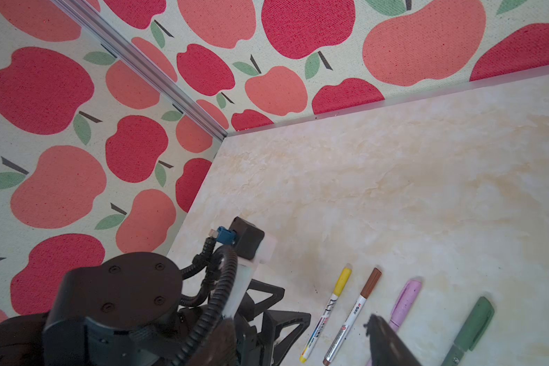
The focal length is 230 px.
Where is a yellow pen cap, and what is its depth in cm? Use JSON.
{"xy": [345, 273], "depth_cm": 35.8}
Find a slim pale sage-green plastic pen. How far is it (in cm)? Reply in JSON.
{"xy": [471, 333], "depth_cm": 25.1}
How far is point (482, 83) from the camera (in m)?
0.391
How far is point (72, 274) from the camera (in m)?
0.155
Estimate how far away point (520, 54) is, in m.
0.362
